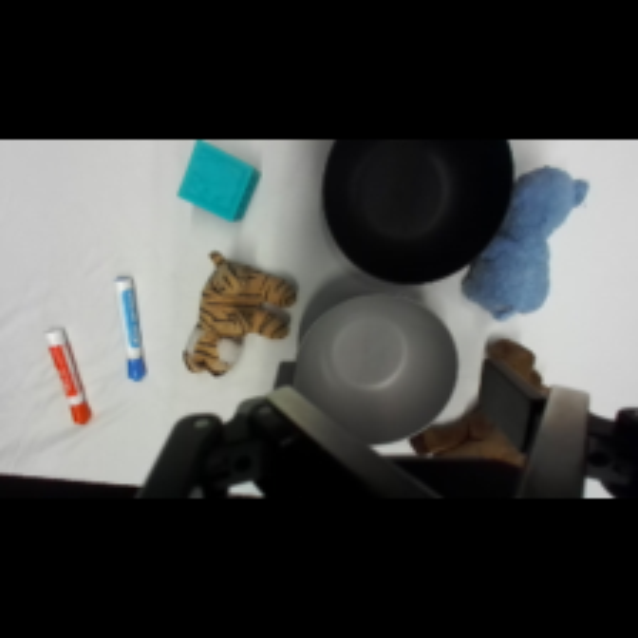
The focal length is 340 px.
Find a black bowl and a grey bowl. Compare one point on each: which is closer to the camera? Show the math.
Black bowl: pixel (417, 203), depth: about 37.8 cm
Grey bowl: pixel (374, 363), depth: about 42.3 cm
Depths: 37.8 < 42.3
Answer: black bowl
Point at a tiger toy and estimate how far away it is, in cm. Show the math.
Location: (234, 314)
Edges: (200, 310), (286, 332)
Size in the image = sqrt((286 - 200)^2 + (332 - 310)^2) = 89 px
Real size: about 9.3 cm
Depth = focal length * real size / size in the image = 340 * 9.3 / 89 = 35.5 cm
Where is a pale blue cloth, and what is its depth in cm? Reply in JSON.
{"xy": [531, 243], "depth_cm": 34.7}
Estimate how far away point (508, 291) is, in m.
0.358
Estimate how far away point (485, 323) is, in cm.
41.8
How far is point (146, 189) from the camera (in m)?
0.368
